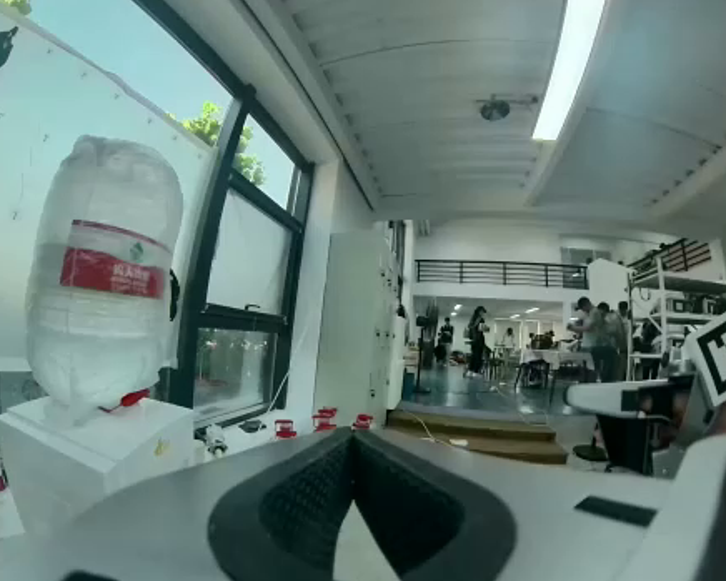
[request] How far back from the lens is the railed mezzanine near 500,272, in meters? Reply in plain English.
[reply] Seen from the camera, the railed mezzanine near 500,272 lies at a depth of 5.160 m.
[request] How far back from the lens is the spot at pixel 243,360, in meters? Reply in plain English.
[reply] Seen from the camera, the spot at pixel 243,360 lies at a depth of 1.608 m.
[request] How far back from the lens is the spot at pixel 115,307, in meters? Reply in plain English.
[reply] Seen from the camera, the spot at pixel 115,307 lies at a depth of 0.283 m.
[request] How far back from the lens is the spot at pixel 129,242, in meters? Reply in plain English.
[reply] Seen from the camera, the spot at pixel 129,242 lies at a depth of 0.304 m.
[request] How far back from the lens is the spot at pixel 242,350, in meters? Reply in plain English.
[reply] Seen from the camera, the spot at pixel 242,350 lies at a depth of 1.597 m.
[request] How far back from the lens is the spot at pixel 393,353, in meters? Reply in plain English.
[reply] Seen from the camera, the spot at pixel 393,353 lies at a depth of 2.480 m.
